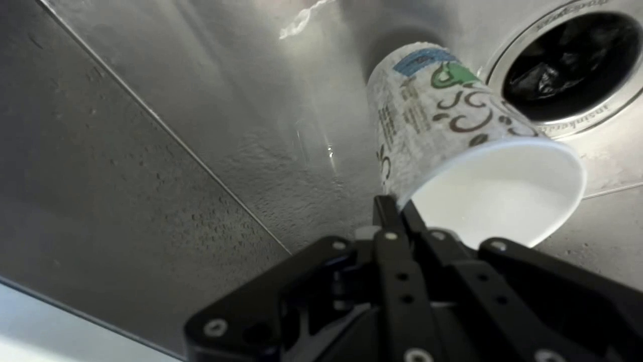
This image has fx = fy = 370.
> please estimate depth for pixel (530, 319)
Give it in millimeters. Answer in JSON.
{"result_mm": 81}
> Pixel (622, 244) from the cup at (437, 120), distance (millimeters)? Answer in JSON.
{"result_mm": 367}
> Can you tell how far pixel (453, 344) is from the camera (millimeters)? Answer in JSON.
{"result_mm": 83}
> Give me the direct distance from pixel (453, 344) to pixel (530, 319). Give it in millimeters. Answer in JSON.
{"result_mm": 17}
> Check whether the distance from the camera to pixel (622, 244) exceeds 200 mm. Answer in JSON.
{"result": true}
